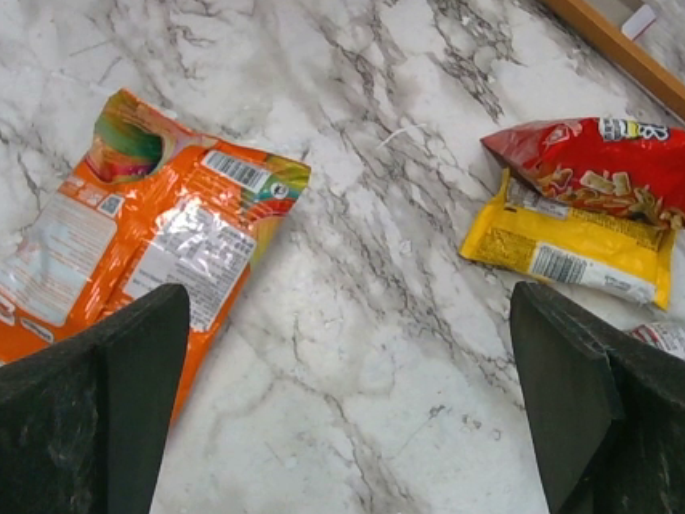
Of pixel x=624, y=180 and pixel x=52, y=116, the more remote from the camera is pixel x=52, y=116.
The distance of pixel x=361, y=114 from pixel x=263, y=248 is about 12.6 centimeters.
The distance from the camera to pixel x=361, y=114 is 42.6 centimeters.
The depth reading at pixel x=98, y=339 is 10.8 centimeters.
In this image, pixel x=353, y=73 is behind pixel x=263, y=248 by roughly 7.6 centimeters.
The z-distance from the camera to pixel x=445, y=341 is 37.3 centimeters.
